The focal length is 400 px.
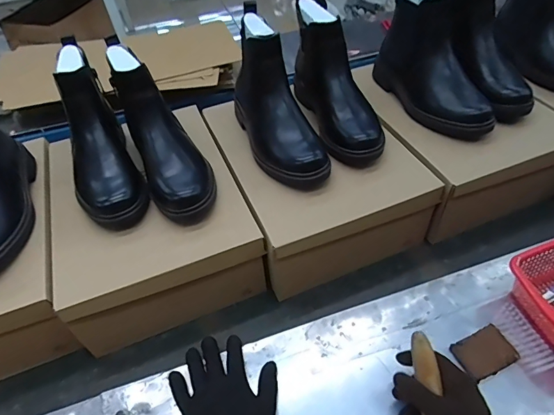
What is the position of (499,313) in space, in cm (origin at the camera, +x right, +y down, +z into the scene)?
(29.4, 14.0, 52.6)

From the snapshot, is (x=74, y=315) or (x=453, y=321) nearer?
(x=74, y=315)

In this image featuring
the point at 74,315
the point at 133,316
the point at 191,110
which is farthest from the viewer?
the point at 191,110

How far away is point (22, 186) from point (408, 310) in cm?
55.9

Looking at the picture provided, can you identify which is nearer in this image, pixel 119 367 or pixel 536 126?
pixel 119 367

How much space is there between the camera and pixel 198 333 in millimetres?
532

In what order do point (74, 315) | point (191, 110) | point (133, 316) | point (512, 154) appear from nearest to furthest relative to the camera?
point (74, 315) → point (133, 316) → point (512, 154) → point (191, 110)

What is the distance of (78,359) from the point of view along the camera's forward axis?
544 mm

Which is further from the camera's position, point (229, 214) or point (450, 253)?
point (450, 253)

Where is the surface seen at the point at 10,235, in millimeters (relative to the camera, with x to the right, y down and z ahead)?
(-343, 35, 512)

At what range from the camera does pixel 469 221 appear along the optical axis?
633mm

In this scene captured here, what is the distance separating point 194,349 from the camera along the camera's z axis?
20.14 inches

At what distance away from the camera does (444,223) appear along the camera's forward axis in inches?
24.32

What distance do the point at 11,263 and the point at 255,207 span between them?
1.041 ft

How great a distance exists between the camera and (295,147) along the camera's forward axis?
560 millimetres

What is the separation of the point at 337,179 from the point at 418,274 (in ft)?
0.649

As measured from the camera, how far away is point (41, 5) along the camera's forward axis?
6.426 feet

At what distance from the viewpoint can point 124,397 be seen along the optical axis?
1.597 ft

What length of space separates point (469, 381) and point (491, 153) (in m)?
0.344

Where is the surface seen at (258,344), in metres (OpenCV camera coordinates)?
(-0.024, 0.179, 0.520)

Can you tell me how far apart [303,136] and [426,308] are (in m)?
0.290

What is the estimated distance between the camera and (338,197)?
558 millimetres

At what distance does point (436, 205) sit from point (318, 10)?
332 mm
